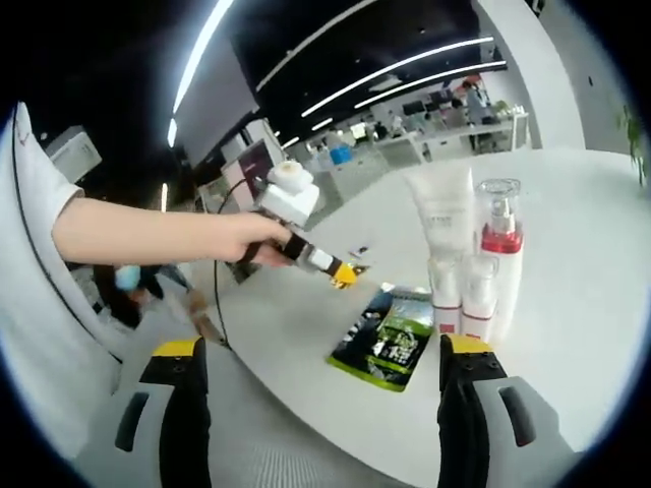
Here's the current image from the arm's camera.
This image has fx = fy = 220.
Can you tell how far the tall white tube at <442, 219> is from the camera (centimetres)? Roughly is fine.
Approximately 16 cm.
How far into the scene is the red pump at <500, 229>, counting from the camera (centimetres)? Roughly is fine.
About 12 cm from the camera.
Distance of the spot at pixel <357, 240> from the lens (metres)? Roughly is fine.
It's roughly 0.55 m from the lens.
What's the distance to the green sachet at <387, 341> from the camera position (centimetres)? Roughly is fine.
24 cm from the camera.
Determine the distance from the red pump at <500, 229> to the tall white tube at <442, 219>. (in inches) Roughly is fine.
2 in or so.
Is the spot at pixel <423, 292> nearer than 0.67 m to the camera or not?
yes
